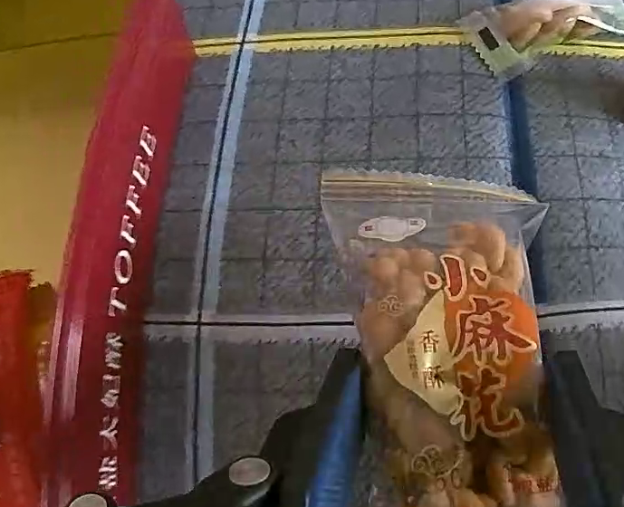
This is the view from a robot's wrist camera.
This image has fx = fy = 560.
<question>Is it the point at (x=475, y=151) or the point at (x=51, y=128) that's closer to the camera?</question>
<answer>the point at (x=475, y=151)</answer>
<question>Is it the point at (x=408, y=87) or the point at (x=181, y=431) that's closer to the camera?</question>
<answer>the point at (x=181, y=431)</answer>
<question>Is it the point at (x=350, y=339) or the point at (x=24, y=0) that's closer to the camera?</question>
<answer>the point at (x=350, y=339)</answer>
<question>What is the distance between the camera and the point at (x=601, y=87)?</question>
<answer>~183 millimeters</answer>
